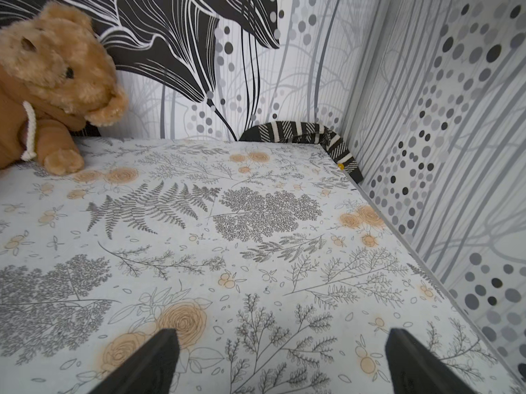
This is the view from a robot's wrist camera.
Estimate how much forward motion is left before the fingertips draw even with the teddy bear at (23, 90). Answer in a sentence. In the pointing direction, the distance still to close between the jaws and the teddy bear at (23, 90) is 0.248 meters.
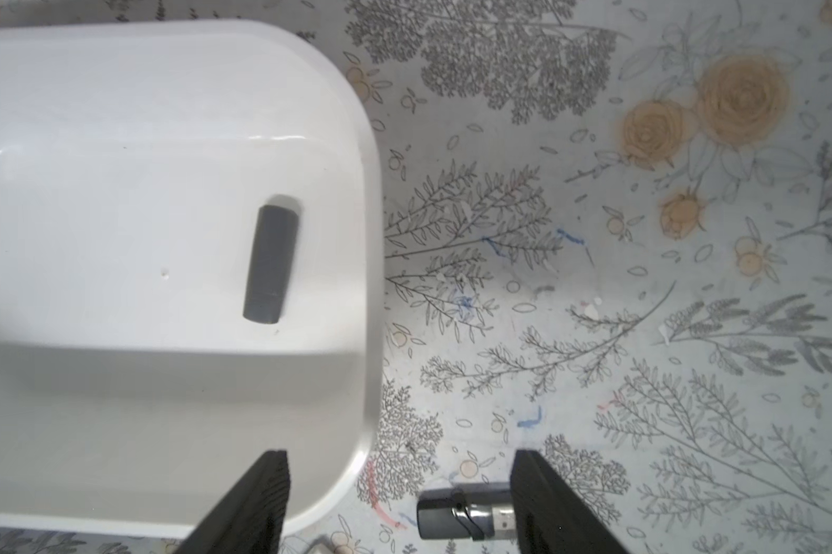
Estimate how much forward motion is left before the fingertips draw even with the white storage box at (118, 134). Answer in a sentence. In the pointing direction, the distance still to close between the jaws and the white storage box at (118, 134) is 0.129 meters.
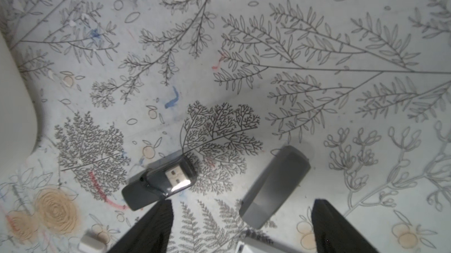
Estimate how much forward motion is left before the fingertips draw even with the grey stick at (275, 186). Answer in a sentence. In the pointing direction, the distance still to close between the jaws and the grey stick at (275, 186) is 0.019 meters.
